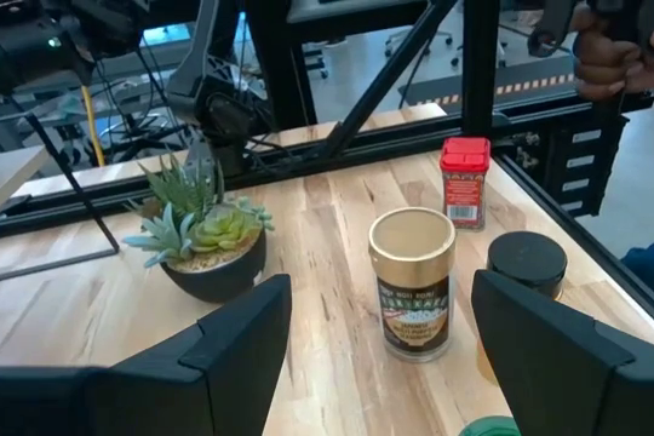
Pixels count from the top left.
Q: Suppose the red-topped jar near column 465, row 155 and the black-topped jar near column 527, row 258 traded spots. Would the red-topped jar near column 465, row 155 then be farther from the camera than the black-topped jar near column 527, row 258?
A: no
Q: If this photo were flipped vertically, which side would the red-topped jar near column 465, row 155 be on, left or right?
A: right
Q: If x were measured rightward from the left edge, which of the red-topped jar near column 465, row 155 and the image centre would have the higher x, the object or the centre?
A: the object
